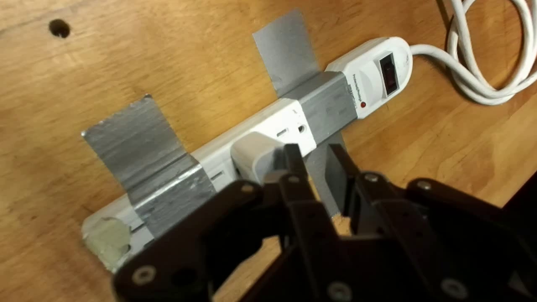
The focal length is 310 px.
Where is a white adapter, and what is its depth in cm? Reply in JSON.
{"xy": [375, 65], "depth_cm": 25.2}
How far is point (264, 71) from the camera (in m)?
0.236
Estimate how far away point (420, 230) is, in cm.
8.9
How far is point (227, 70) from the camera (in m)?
0.221
